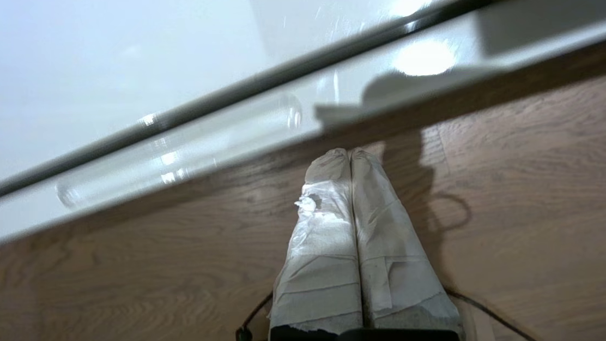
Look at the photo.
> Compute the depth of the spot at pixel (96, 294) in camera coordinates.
About 102.2 cm.
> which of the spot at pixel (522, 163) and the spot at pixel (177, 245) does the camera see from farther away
The spot at pixel (177, 245).
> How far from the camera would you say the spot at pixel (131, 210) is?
About 93.2 cm.
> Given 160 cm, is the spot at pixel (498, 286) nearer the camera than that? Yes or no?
Yes.
